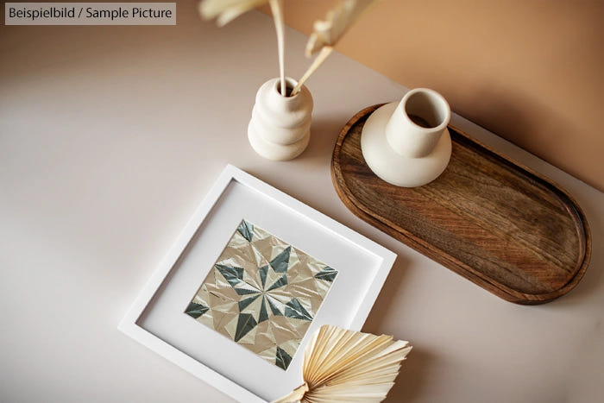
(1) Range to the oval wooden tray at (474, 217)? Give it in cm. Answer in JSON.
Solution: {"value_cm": 93.7}
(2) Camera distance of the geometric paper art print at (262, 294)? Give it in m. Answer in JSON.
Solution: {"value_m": 0.900}
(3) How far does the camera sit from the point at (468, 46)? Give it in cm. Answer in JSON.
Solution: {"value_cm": 90.9}
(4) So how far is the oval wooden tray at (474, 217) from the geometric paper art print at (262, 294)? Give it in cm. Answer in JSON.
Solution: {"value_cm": 27.9}
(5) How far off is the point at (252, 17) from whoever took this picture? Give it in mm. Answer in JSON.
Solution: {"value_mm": 1037}
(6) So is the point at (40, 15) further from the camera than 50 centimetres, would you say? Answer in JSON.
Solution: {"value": true}
